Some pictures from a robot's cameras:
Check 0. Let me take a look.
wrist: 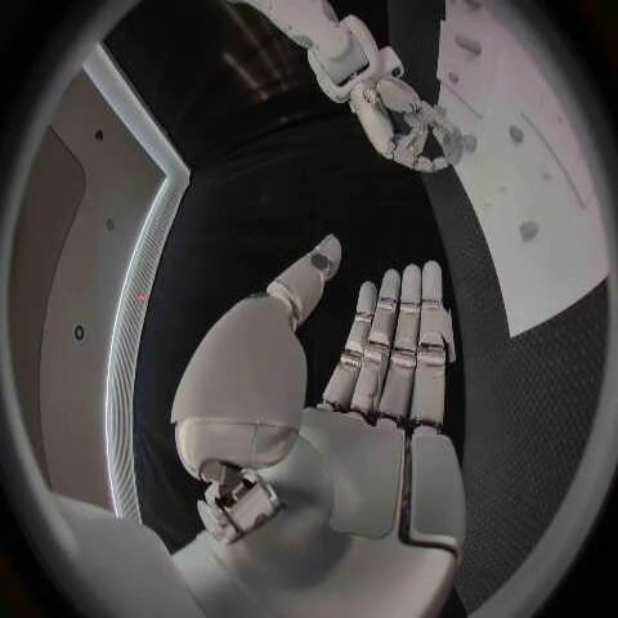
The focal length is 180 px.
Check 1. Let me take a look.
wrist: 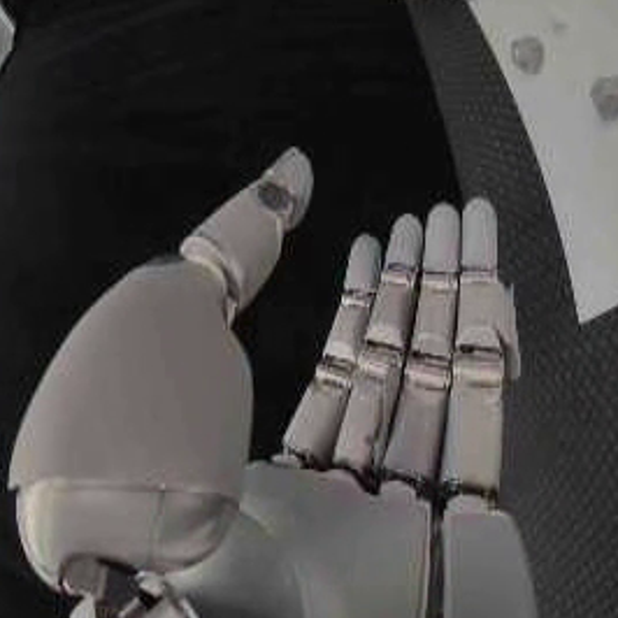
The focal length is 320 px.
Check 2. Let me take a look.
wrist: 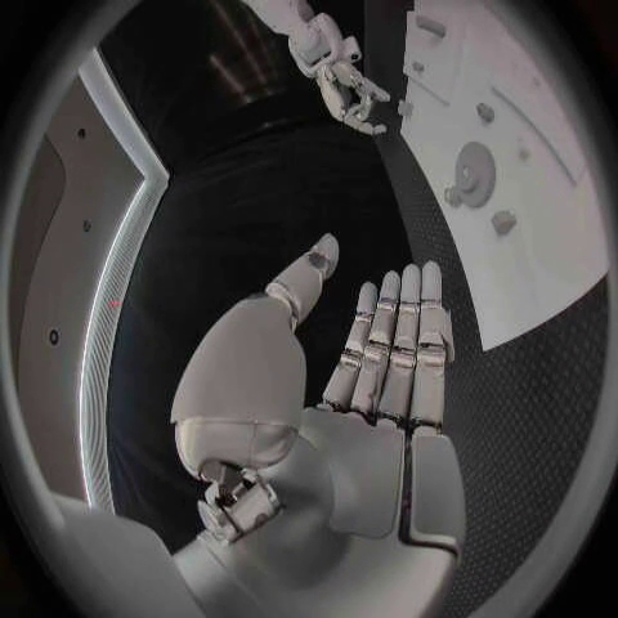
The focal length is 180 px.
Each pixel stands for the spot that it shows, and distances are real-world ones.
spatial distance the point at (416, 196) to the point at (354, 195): 60.9cm
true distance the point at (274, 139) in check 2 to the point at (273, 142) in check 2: 3.7cm
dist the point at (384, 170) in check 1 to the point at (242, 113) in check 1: 38.7cm
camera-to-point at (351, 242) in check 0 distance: 73.5cm
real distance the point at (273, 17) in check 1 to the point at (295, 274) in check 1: 73.4cm
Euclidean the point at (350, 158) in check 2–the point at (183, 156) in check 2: 163.5cm
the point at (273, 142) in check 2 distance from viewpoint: 111.1cm
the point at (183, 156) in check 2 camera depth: 121.6cm
